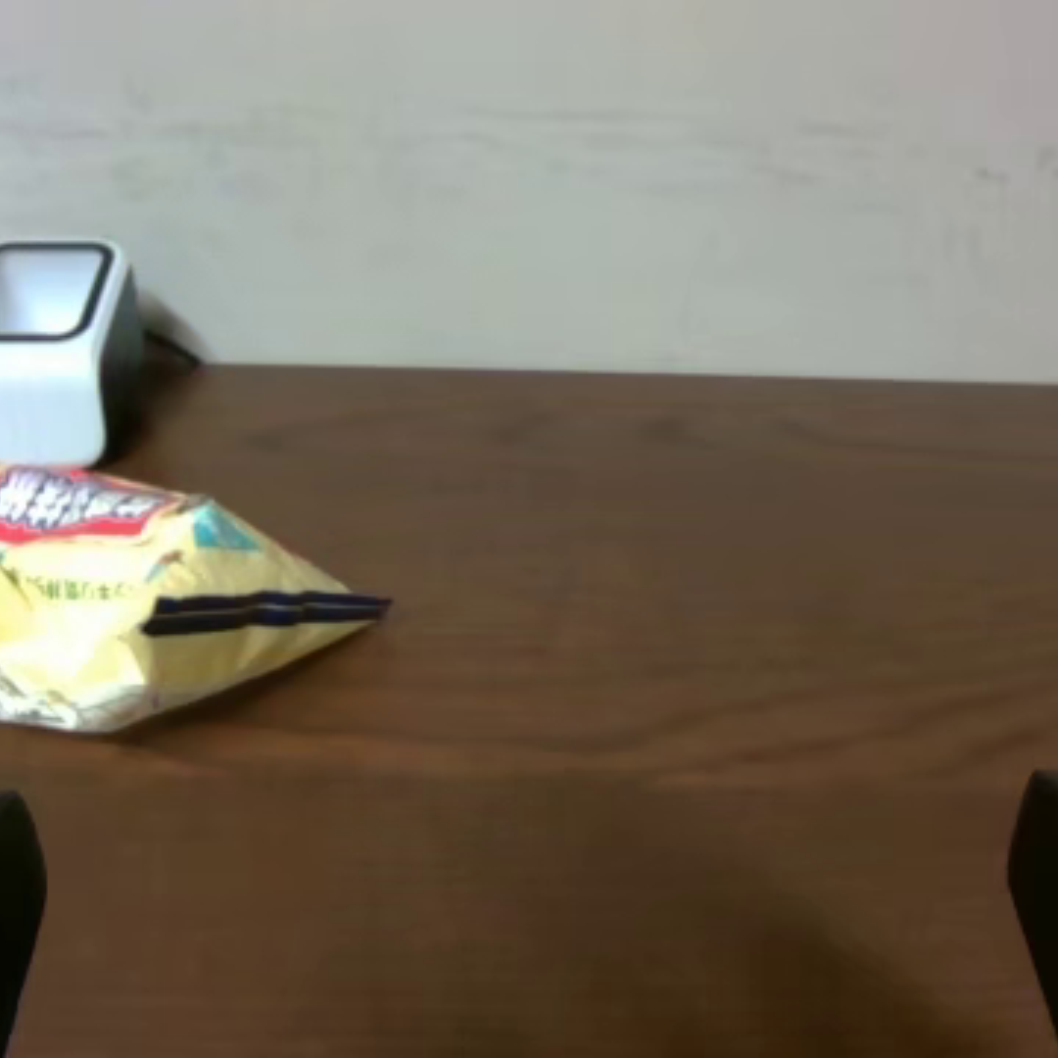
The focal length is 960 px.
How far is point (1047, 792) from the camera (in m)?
0.090
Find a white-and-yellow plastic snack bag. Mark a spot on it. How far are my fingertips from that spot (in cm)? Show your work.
Where the fingertips would meet: at (506, 875), depth ≈ 9.5 cm
White-and-yellow plastic snack bag: at (69, 598), depth ≈ 32.6 cm
Forward = object depth − fingertip depth = 32.6 − 9.5 = 23.1 cm
Right of the fingertips ≈ -15.1 cm
Down from the fingertips ≈ -1.0 cm
Total distance = √(forward² + right² + down²) = √(23.1² + (-15.1)² + (-1.0)²) = 27.6 cm
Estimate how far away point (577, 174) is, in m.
0.552
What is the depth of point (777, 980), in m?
0.260
